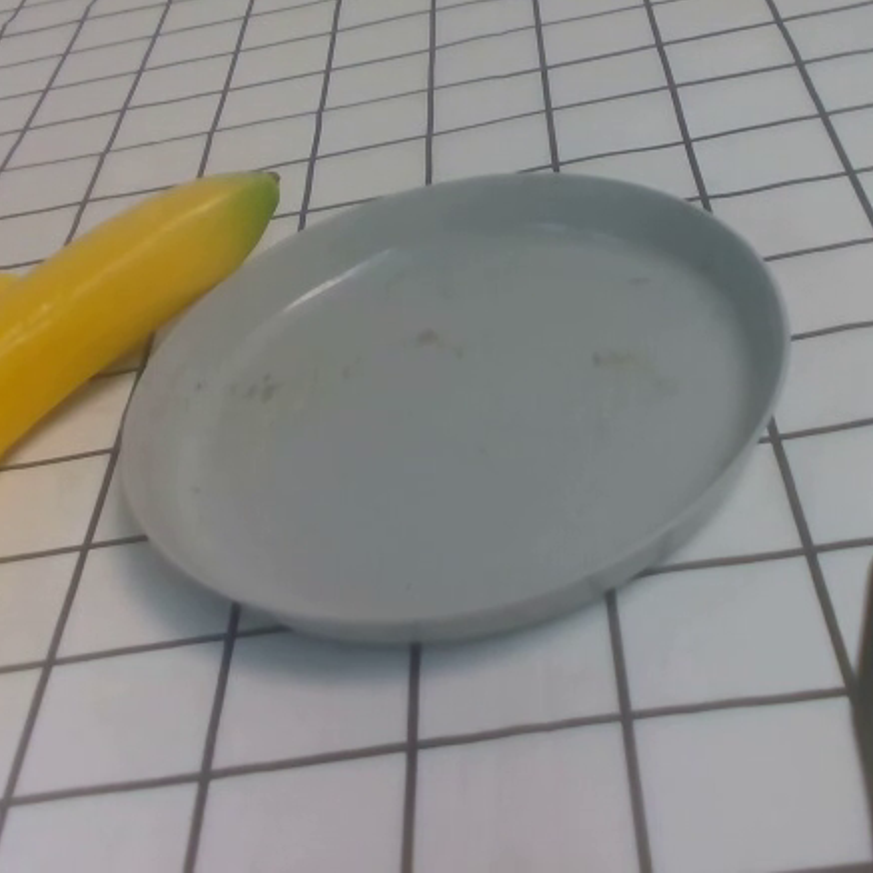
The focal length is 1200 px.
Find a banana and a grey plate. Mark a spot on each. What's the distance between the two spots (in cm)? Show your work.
Banana: pixel (124, 278), depth ≈ 36.2 cm
Grey plate: pixel (474, 394), depth ≈ 34.2 cm
Offset across the image ≈ 11.1 cm
Depth offset = 36.2 - 34.2 = 2.0 cm
Total distance = √(offset across the image² + depth offset²) = √(11.1² + 2.0²) = 11.3 cm
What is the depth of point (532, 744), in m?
0.26
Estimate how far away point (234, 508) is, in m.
0.33
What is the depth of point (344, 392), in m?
0.35
